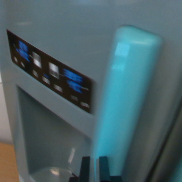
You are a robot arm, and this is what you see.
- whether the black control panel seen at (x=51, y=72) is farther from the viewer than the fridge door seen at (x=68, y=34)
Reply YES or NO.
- YES
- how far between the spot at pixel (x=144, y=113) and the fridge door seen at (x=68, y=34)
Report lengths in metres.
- 0.066 metres
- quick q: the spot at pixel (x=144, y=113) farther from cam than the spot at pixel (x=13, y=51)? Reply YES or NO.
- NO
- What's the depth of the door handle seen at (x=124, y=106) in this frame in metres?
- 0.115 metres
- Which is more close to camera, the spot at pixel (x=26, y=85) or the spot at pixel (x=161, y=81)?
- the spot at pixel (x=161, y=81)
